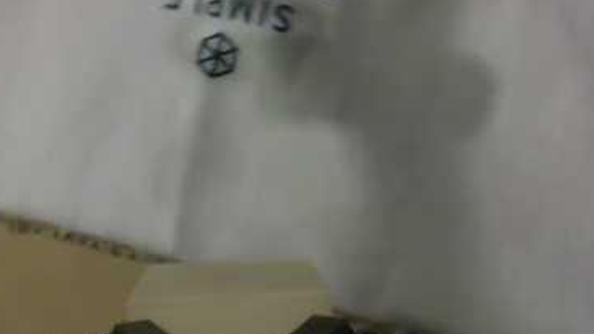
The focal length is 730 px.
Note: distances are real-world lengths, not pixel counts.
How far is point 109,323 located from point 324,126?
0.115m

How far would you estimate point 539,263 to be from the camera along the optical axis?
29.5 centimetres

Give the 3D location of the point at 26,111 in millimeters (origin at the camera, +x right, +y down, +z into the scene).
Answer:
(-109, -22, 289)

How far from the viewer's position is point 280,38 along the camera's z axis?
28.5 centimetres

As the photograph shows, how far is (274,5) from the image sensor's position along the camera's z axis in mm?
283

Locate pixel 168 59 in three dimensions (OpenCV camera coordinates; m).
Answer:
(-0.052, -0.043, 0.290)

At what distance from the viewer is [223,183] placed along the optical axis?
29.2cm

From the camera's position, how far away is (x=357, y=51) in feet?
0.951

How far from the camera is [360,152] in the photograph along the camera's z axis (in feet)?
0.955

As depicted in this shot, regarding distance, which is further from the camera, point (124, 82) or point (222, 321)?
point (124, 82)

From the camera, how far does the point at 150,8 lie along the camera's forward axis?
29.0 centimetres

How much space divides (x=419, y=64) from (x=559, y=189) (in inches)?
2.85

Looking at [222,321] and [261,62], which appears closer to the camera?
[222,321]

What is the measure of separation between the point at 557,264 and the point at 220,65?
0.498 ft

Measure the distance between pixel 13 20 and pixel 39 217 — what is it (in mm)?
80

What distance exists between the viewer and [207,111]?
291 millimetres

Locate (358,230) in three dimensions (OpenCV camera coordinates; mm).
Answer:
(24, 25, 293)

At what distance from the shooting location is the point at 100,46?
289 mm

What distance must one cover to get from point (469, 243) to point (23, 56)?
0.192 m

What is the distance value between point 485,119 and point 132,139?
0.459 feet
